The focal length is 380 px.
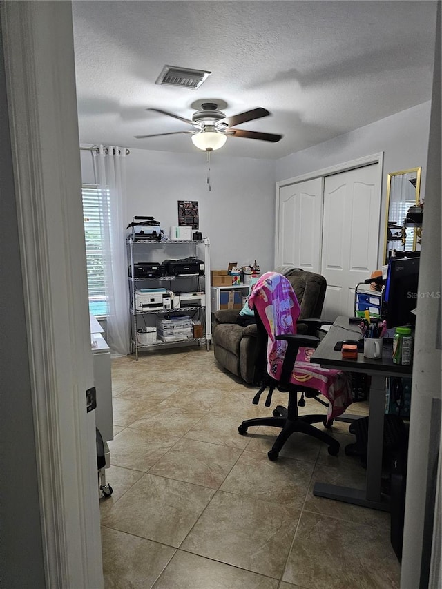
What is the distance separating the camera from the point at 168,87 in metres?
2.87

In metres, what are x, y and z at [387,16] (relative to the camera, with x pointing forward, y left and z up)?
(2.04, -0.89, 1.49)

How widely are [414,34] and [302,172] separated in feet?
9.09

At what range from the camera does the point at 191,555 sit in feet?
5.50

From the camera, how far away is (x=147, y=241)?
452 centimetres

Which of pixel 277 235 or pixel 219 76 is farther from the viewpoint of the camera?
pixel 277 235

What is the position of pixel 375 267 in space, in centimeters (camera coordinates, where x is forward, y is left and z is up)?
(394, -160, 28)

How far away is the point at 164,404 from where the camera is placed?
131 inches

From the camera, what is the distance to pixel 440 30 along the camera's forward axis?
0.84 metres

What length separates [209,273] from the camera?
16.6ft

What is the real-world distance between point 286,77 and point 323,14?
0.73m

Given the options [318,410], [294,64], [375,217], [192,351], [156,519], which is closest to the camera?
[156,519]

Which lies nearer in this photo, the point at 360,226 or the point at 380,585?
the point at 380,585

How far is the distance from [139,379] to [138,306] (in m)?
0.98

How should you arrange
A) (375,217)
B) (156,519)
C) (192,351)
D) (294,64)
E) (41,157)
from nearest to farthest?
(41,157)
(156,519)
(294,64)
(375,217)
(192,351)

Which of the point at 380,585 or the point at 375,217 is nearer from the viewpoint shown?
the point at 380,585

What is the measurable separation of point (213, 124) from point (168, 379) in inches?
98.5

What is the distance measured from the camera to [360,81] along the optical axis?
2869 millimetres

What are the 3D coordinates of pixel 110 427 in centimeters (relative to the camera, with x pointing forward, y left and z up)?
(221, 64, -77)

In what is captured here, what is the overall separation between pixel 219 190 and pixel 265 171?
0.77 m

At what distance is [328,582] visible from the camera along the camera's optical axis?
154cm

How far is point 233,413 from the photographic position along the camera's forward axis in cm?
312

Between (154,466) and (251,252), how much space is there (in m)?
3.72
